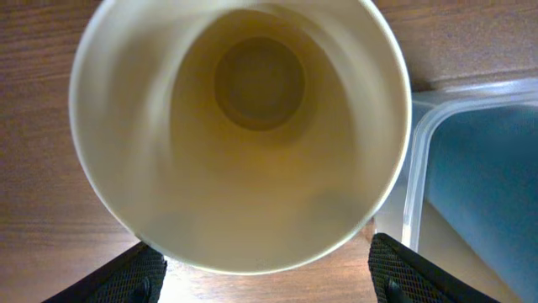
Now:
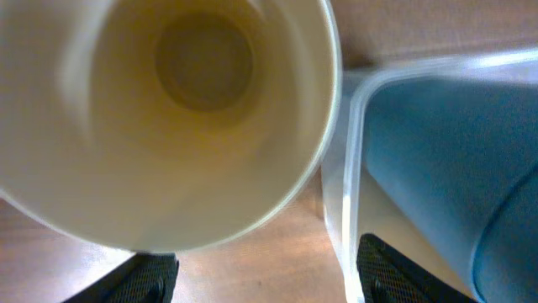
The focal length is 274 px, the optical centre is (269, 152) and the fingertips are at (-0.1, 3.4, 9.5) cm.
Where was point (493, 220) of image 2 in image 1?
out of view
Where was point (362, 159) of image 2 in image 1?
[425, 189]
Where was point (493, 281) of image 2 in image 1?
out of view
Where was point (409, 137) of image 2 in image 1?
[480, 168]
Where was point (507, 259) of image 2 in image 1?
out of view
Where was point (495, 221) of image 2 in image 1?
out of view
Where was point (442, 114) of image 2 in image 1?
[519, 144]
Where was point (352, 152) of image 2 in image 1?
[415, 183]
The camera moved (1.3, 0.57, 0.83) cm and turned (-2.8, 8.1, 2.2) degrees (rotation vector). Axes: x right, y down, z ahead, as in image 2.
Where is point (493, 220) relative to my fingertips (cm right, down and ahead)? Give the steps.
Match in image 1: out of view, so can't triangulate
Estimated depth ≈ 8.6 cm
Right of the camera ≈ 7.2 cm
Down from the camera ≈ 2.2 cm
Offset = (right, down, depth) - fingertips = (7.2, 2.2, 8.6) - (-0.1, 3.4, 9.5) = (7.3, -1.2, -0.9) cm
Would closing now pinch that exact spot? no
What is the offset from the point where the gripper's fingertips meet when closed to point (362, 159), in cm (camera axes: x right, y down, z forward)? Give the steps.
Match in image 1: (425, 189)
Lens distortion: small
With the camera's turn undone = (425, 189) rotated by (2.8, -8.1, -2.2) degrees = (378, 169)
Shift in x = 378 - 362 = 16 px
Pixels from centre = 378 - 269 = 109 px
Depth = (focal length · move right - pixels from centre · move ahead) / shift = (274 · 1.3 - 109 · 0.83) / 16 = (356.2 - 90.47) / 16 = 265.73 / 16 = 16.6 cm
Right of the camera = (x - centre x) · depth / focal length = (362 - 269) · 16.6 / 274 = 5.6 cm
Down from the camera = (y - centre y) · depth / focal length = (159 - 152) · 16.6 / 274 = 0.4 cm
Offset = (right, down, depth) - fingertips = (5.6, 0.4, 16.6) - (-0.1, 3.4, 9.5) = (5.7, -3.0, 7.1) cm
Would closing now pinch that exact spot? no
